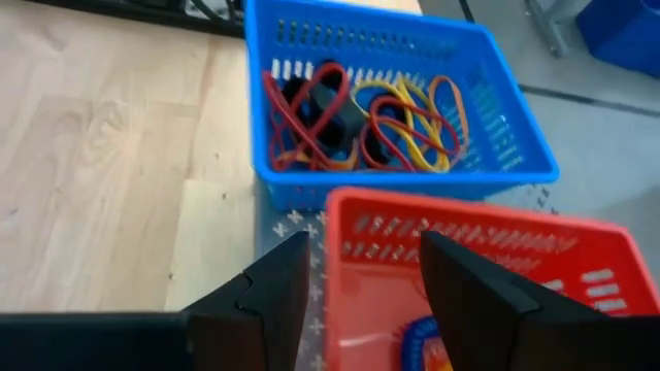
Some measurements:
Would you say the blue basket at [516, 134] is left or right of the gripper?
Confirmed: right.
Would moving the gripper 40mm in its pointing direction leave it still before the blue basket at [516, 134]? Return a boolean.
True
